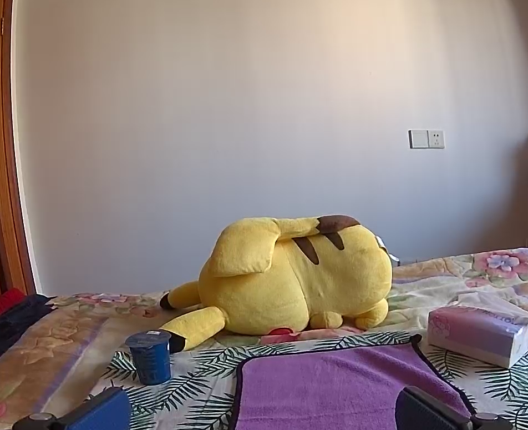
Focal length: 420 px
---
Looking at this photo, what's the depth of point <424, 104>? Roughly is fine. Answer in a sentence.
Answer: I'd say 1.76 m.
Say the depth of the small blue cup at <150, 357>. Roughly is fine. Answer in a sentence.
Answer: It's about 0.54 m away.
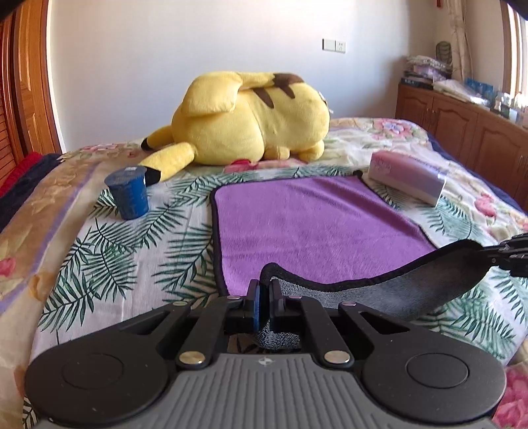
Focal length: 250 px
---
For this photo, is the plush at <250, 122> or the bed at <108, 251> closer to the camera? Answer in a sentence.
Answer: It looks like the bed is nearer.
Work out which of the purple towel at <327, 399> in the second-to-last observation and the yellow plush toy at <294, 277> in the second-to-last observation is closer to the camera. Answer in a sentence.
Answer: The purple towel sits closer.
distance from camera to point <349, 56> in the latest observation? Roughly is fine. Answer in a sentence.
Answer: The depth is 1.29 m.
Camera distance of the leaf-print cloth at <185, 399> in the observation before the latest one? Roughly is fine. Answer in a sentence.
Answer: Its depth is about 0.50 m.
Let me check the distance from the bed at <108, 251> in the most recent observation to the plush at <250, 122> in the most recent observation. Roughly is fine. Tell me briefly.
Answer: About 0.39 m, straight-line.
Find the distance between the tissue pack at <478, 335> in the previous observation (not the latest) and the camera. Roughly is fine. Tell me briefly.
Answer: Looks like 0.53 m.
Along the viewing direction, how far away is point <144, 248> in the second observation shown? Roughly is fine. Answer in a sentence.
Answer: Point <144, 248> in the second observation shown sits about 0.28 m away.
